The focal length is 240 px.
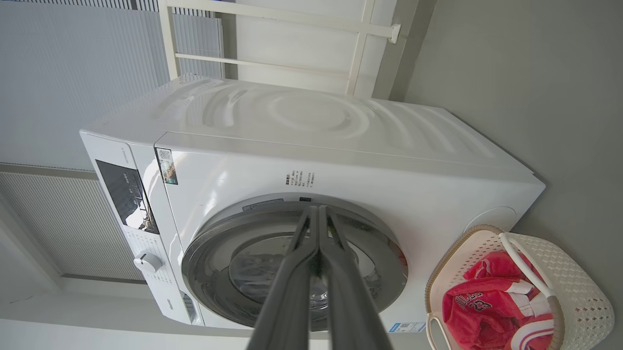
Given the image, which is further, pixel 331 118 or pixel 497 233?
pixel 331 118

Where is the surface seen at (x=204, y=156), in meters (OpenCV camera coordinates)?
(-0.176, -0.067, 0.394)

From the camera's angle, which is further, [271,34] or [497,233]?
[271,34]

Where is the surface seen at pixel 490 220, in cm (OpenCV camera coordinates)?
(36.1, 4.7, 47.0)

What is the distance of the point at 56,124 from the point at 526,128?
2.102 m

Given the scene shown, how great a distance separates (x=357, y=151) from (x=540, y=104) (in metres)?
0.433

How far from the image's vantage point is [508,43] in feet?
1.910

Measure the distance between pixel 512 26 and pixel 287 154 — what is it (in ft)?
2.219

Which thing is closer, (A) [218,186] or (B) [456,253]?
(A) [218,186]

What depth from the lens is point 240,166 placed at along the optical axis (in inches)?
15.78

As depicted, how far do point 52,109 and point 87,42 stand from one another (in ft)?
1.483

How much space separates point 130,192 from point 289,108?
1.271 ft

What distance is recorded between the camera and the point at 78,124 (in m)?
1.315

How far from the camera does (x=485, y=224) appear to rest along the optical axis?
44.7cm

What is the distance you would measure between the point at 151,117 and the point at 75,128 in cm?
139.2

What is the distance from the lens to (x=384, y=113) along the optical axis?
0.659 metres

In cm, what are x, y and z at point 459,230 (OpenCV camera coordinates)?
(30.3, 6.8, 48.1)

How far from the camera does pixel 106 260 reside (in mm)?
1837

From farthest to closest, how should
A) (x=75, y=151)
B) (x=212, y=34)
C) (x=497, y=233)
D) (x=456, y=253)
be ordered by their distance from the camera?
(x=75, y=151)
(x=212, y=34)
(x=456, y=253)
(x=497, y=233)

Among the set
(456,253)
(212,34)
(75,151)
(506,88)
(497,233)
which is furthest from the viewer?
(75,151)

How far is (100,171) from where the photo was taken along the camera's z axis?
43.2 centimetres

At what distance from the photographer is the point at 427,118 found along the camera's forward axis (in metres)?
0.679

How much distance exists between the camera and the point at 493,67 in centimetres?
63.0
